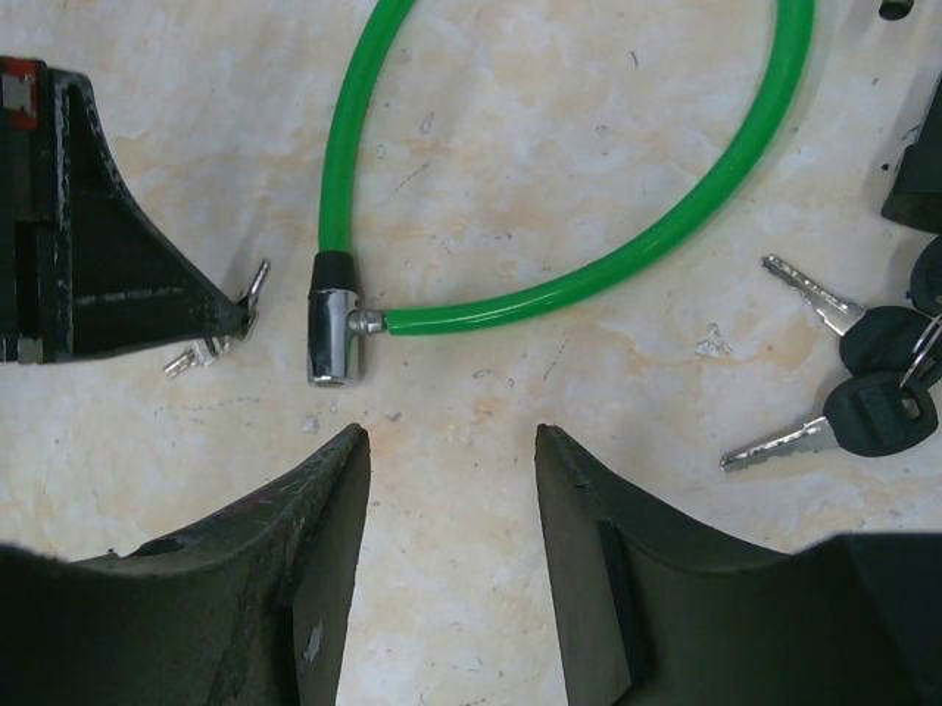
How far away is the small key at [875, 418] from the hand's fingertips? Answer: 13.1 cm.
